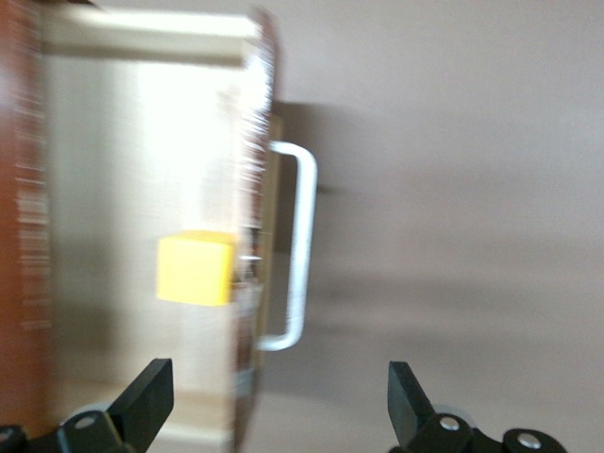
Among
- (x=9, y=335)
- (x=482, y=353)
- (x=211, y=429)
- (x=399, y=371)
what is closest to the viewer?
(x=399, y=371)

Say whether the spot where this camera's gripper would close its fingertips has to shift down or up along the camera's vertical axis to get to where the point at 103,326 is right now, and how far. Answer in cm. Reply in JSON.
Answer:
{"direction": "down", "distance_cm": 2.4}

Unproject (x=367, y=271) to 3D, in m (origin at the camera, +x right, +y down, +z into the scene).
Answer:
(0.074, 0.048, 0.435)

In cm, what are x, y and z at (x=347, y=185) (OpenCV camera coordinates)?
(5.0, -5.2, 42.4)

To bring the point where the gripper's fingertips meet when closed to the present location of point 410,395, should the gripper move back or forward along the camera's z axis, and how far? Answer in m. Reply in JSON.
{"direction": "back", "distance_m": 0.045}

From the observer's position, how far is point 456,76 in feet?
1.29

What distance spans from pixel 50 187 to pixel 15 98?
0.07 m

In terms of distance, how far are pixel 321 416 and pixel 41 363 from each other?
0.33 metres

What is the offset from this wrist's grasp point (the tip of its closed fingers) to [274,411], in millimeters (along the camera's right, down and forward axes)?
(-30, 175, 312)

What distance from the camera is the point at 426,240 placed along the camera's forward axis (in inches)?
16.60

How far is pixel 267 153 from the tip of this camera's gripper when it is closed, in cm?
15.0

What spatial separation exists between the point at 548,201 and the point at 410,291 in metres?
0.18

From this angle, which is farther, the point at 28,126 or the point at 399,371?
the point at 28,126

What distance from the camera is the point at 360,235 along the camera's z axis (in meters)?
0.43

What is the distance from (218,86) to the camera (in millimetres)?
299

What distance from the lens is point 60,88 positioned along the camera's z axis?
0.892 feet

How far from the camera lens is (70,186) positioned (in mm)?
293

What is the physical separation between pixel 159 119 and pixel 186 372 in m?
0.23

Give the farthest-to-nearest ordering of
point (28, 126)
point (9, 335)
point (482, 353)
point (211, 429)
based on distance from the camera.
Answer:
1. point (482, 353)
2. point (211, 429)
3. point (9, 335)
4. point (28, 126)

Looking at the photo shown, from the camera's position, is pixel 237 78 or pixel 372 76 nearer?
pixel 237 78

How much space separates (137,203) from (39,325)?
0.12 meters

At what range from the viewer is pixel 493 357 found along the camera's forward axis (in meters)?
0.43

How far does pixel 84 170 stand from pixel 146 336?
0.16m

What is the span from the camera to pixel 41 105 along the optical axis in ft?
0.79

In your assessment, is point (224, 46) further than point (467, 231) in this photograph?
No

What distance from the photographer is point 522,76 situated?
0.39m

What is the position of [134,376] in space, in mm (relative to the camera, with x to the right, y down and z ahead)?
(-161, 138, 343)
